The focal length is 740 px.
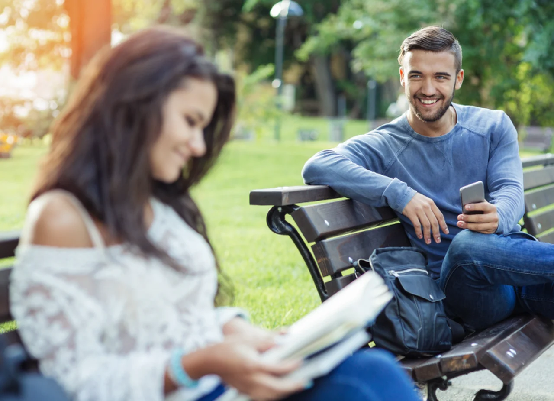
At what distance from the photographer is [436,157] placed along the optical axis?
356 centimetres

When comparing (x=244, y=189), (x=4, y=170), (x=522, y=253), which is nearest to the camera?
(x=522, y=253)

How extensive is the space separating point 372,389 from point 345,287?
1241mm

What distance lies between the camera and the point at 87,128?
1.67m

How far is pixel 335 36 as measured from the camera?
120 feet

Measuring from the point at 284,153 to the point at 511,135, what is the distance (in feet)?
53.6

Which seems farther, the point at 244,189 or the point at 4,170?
the point at 4,170

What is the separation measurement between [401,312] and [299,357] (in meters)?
1.26

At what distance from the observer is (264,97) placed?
66.6 ft

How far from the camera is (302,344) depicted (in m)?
1.56

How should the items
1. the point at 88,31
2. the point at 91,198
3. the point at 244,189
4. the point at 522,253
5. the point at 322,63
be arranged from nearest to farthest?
the point at 91,198 < the point at 522,253 < the point at 88,31 < the point at 244,189 < the point at 322,63

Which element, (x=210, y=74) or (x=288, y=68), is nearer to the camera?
(x=210, y=74)

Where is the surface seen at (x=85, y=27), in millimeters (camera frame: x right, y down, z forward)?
(-1895, -1707, 7273)

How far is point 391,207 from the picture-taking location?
3348mm

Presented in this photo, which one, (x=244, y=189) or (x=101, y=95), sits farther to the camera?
(x=244, y=189)

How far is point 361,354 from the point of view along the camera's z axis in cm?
178

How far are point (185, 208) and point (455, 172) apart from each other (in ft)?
6.25

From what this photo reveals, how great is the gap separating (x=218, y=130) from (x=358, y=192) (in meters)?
1.25

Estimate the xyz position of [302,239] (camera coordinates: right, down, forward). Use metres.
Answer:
(0.10, 0.16, 2.98)

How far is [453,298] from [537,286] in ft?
1.37

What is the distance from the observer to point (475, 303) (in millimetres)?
3164

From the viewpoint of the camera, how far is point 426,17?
2112cm

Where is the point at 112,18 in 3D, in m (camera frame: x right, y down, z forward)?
(-1.74, -1.92, 7.79)
